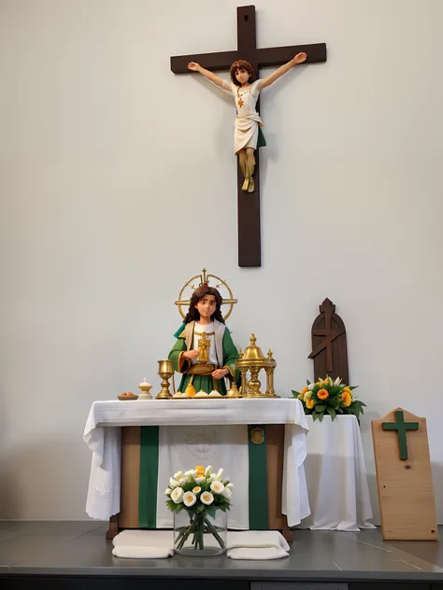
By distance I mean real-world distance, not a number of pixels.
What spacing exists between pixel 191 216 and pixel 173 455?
2435mm

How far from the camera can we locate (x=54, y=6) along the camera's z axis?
19.8ft

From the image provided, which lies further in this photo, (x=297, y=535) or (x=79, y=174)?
(x=79, y=174)

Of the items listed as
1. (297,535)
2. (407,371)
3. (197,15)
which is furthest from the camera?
(197,15)

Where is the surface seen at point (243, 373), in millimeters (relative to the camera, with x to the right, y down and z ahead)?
(140, 502, 3877)

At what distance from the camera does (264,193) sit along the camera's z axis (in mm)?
5500

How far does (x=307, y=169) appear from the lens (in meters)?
5.48

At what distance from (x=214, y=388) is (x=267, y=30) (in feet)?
11.7

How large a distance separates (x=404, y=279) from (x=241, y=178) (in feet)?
5.48

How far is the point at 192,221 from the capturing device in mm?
5480

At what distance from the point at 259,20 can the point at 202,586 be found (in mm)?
5014

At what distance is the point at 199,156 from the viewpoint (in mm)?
5613

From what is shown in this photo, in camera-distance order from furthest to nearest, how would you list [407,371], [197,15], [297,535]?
[197,15] > [407,371] > [297,535]

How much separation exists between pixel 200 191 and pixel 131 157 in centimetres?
74

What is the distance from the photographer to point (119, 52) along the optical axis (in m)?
5.88

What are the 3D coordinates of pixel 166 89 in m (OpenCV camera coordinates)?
(-0.52, -1.95, 5.78)

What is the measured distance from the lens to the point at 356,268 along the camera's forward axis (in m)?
5.23

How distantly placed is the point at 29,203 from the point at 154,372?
1997mm

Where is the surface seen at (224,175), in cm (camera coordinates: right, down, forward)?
(3, -110, 557)

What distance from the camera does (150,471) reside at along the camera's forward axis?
372 centimetres

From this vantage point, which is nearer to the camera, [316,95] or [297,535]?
[297,535]

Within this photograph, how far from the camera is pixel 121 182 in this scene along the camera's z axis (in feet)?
18.4

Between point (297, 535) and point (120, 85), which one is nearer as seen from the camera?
point (297, 535)
